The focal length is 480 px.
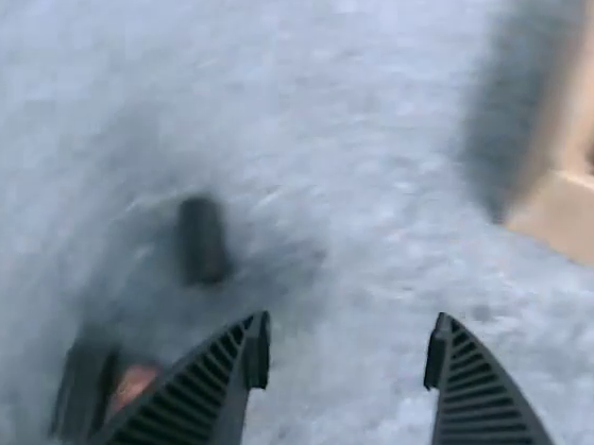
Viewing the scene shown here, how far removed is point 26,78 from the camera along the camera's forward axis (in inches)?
9.50

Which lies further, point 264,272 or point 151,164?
point 151,164

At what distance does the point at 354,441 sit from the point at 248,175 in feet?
0.387

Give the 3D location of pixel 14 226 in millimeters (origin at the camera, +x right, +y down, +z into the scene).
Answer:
(-122, 2, 210)

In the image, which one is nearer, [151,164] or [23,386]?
[23,386]

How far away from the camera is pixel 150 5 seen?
0.257 meters

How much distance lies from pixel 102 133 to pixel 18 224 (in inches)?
2.14

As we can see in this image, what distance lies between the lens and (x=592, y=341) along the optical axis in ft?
0.606

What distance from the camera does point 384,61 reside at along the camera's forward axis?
0.784ft

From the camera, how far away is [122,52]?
0.805ft

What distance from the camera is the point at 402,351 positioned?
0.185 m

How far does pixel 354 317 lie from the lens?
0.191m

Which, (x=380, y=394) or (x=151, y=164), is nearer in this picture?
(x=380, y=394)

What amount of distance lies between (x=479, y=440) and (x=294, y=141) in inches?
6.38

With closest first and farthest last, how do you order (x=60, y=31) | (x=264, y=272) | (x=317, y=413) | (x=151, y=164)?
1. (x=317, y=413)
2. (x=264, y=272)
3. (x=151, y=164)
4. (x=60, y=31)

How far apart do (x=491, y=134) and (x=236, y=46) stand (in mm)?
132

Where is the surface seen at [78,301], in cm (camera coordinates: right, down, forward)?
(-8.9, 3.2, 19.7)

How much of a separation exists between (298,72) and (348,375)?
145mm

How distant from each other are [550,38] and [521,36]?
1.5 cm

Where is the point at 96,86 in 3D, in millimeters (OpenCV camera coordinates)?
(-97, -66, 238)

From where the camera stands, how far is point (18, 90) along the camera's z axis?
238 mm

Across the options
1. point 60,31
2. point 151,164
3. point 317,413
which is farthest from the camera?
point 60,31

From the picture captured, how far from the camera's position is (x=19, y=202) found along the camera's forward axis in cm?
21.5
